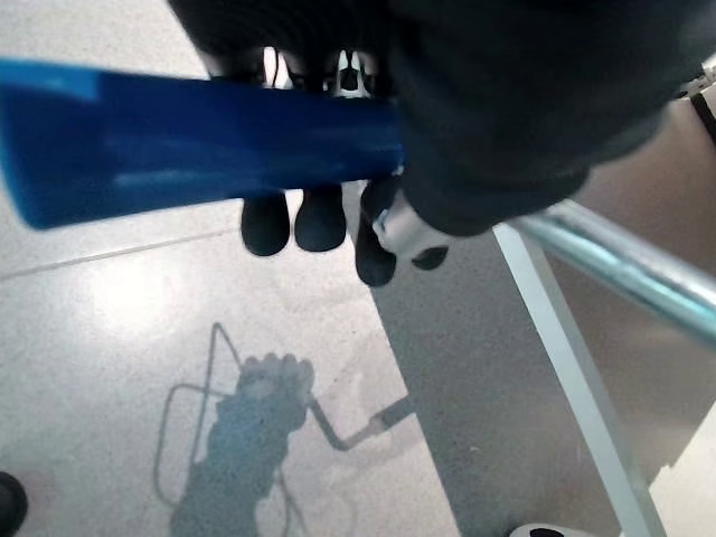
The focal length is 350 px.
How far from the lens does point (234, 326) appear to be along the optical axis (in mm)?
422

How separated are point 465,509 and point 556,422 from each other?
223 mm

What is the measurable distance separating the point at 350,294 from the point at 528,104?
17.73 inches

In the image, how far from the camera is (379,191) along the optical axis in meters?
0.121

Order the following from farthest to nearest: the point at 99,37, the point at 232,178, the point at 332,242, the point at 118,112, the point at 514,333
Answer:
the point at 514,333, the point at 99,37, the point at 332,242, the point at 232,178, the point at 118,112

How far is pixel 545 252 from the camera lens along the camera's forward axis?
412mm

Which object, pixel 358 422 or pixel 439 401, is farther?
pixel 439 401

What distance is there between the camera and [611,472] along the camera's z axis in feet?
1.193

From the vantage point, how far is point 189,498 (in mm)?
360

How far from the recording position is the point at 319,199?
0.437 ft

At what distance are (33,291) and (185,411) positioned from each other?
0.621 ft

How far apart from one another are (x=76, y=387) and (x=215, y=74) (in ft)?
1.216

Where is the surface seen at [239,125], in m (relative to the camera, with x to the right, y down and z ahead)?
(-0.031, -0.039, 0.086)

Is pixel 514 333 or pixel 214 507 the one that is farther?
pixel 514 333

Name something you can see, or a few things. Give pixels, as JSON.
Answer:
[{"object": "bare metal rod", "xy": [628, 263]}]

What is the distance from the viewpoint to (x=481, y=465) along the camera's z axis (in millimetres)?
503

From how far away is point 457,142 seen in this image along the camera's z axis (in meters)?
0.062

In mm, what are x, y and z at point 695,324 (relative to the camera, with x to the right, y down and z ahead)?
(133, 15, 142)
